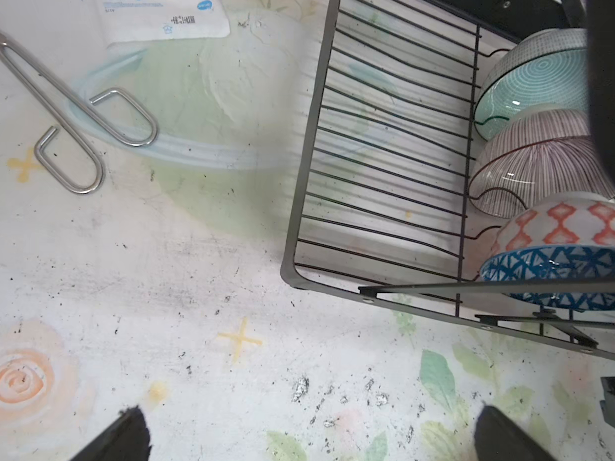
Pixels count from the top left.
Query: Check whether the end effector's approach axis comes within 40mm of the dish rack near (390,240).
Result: No.
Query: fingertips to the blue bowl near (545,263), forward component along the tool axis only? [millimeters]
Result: 124
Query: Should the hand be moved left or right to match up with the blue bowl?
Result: right
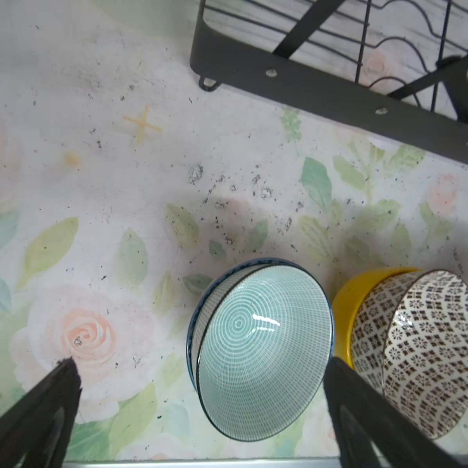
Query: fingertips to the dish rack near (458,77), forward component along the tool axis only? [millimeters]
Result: 125
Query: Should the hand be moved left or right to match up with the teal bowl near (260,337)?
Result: right
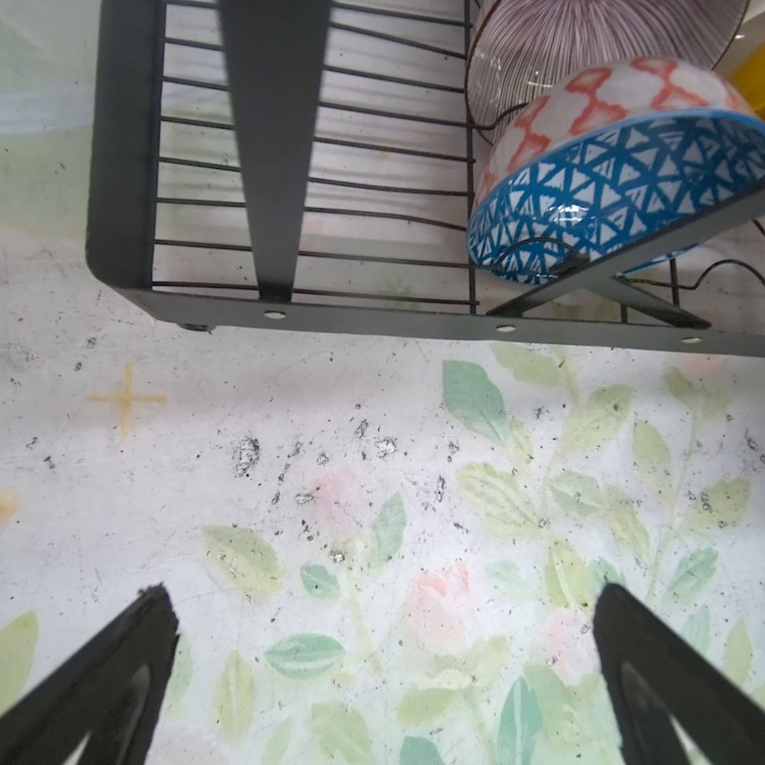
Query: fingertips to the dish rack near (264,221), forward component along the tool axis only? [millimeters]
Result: 56
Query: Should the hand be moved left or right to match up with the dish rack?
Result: left
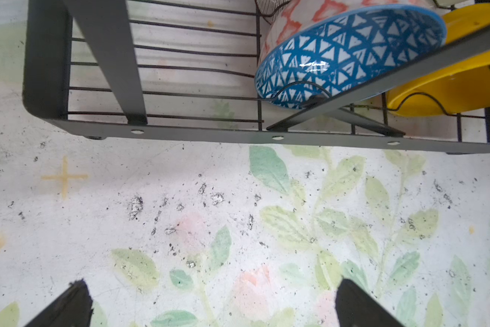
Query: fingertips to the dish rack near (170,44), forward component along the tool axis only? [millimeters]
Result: 182
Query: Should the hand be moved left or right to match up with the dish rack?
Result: left
